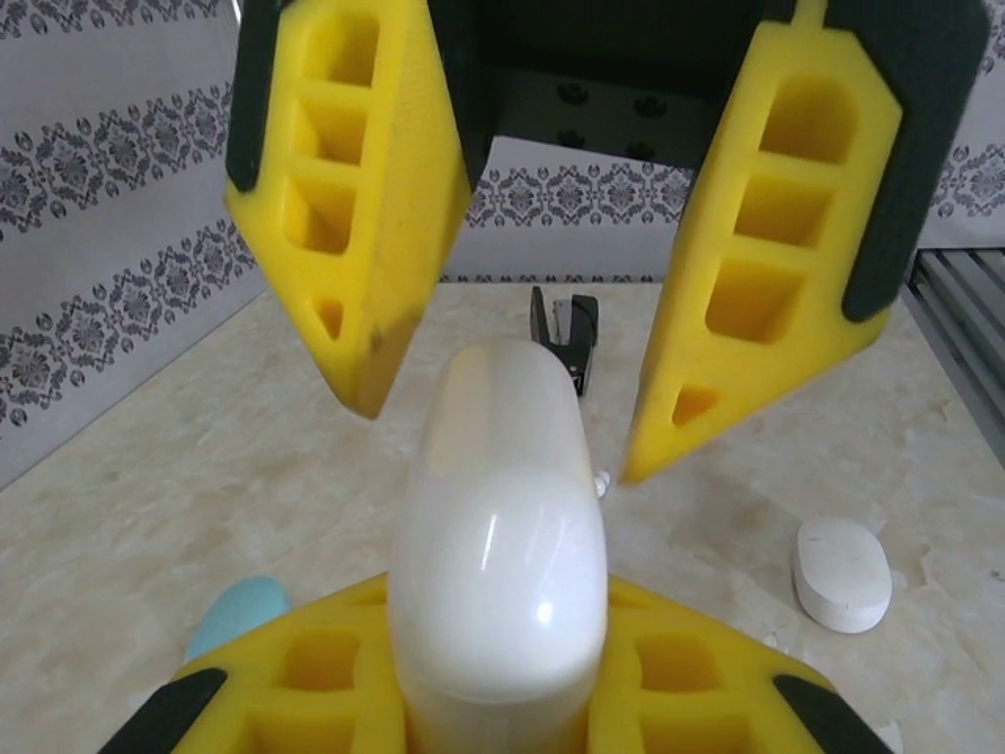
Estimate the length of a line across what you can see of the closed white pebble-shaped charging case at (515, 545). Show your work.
Real size ~ 2.1 cm
Opposite edges: (394, 545), (605, 545)
Apparent size = 605 - 394 = 211 px
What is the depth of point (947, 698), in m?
0.27
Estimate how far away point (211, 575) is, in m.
0.38
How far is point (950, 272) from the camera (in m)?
0.61
